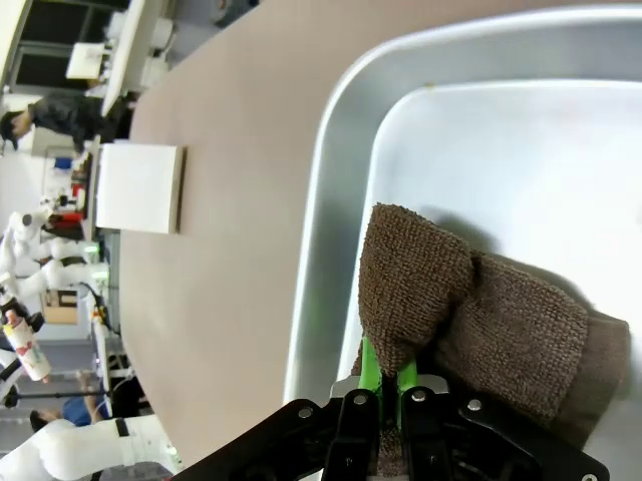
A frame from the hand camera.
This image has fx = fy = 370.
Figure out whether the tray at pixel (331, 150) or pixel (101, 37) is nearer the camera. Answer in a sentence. Between pixel (101, 37) and the tray at pixel (331, 150), the one that comes first in depth is the tray at pixel (331, 150).
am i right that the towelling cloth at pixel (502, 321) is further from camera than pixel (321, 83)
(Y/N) N
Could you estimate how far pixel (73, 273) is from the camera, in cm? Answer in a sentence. The distance from the camera to pixel (73, 273) comes out to 183 centimetres.
